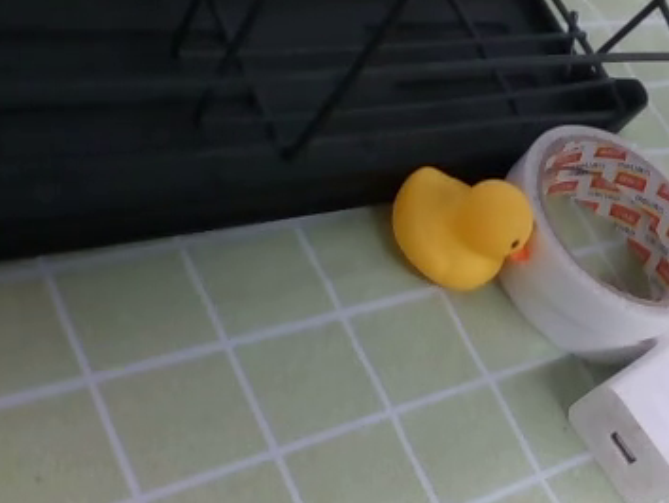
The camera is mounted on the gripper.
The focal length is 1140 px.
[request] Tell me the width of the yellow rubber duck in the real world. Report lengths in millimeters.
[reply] approximately 52 millimeters
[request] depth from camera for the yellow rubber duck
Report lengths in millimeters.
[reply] approximately 427 millimeters
